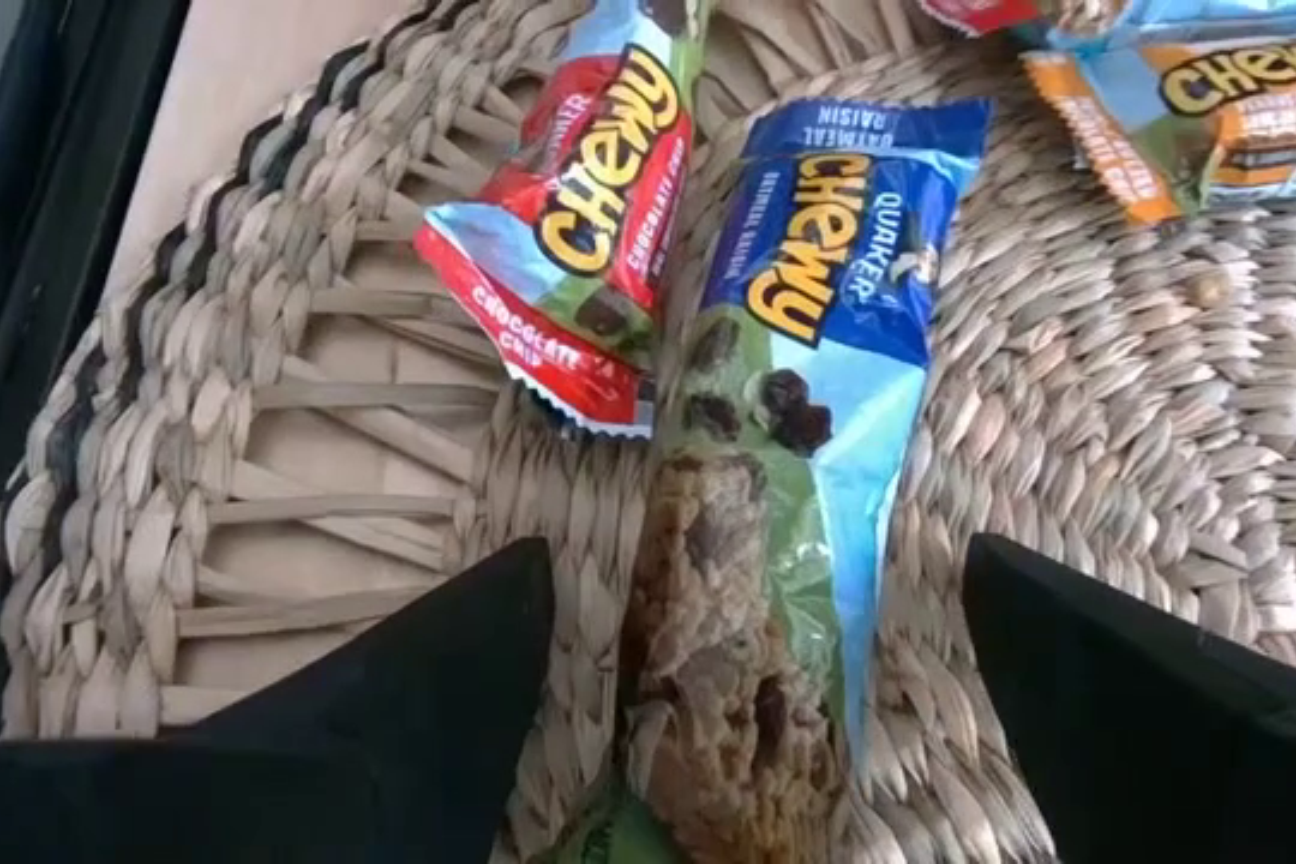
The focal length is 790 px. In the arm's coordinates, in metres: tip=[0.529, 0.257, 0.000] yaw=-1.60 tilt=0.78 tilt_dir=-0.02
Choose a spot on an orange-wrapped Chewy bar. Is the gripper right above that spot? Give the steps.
Orange-wrapped Chewy bar: pixel (1225, 109)
Spot straight below the gripper: (750, 569)
Gap right in the picture: about 0.081 m
Gap up in the picture: about 0.073 m
Picture right, in the arm's axes = (cos(yaw), sin(yaw)) = (cos(-1.60), sin(-1.60)) = (-0.029, -1.000)
Picture up, in the arm's axes = (-sin(yaw), cos(yaw)) = (1.000, -0.029)
Move = gap right * picture right + gap up * picture up = 0.081 * (-0.029, -1.000) + 0.073 * (1.000, -0.029) = (0.071, -0.083) m
Goal = tip + move = (0.529, 0.257) + (0.071, -0.083) = (0.600, 0.174) m
Length of the move = sqrt(0.071^2 + (-0.083)^2) = 0.109 m
Lined up (within 0.02 m)? 0.109 >= 0.02, so no
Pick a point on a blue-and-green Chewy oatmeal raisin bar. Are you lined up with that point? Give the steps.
Blue-and-green Chewy oatmeal raisin bar: pixel (793, 433)
Spot straight below the gripper: (750, 569)
Gap right in the picture: about 0.004 m
Gap up in the picture: about 0.012 m
Picture right, in the arm's axes = (cos(yaw), sin(yaw)) = (cos(-1.60), sin(-1.60)) = (-0.029, -1.000)
Picture up, in the arm's axes = (-sin(yaw), cos(yaw)) = (1.000, -0.029)
Move = gap right * picture right + gap up * picture up = 0.004 * (-0.029, -1.000) + 0.012 * (1.000, -0.029) = (0.012, -0.004) m
Goal = tip + move = (0.529, 0.257) + (0.012, -0.004) = (0.541, 0.253) m
Length of the move = sqrt(0.012^2 + (-0.004)^2) = 0.013 m
Lined up (within 0.02 m)? 0.013 < 0.02, so yes
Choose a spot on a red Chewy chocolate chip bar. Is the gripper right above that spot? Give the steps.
Red Chewy chocolate chip bar: pixel (589, 217)
Spot straight below the gripper: (750, 569)
Gap right in the picture: about -0.022 m
Gap up in the picture: about 0.044 m
Picture right, in the arm's axes = (cos(yaw), sin(yaw)) = (cos(-1.60), sin(-1.60)) = (-0.029, -1.000)
Picture up, in the arm's axes = (-sin(yaw), cos(yaw)) = (1.000, -0.029)
Move = gap right * picture right + gap up * picture up = -0.022 * (-0.029, -1.000) + 0.044 * (1.000, -0.029) = (0.045, 0.021) m
Goal = tip + move = (0.529, 0.257) + (0.045, 0.021) = (0.574, 0.278) m
Length of the move = sqrt(0.045^2 + 0.021^2) = 0.050 m
Lined up (within 0.02 m)? 0.050 >= 0.02, so no
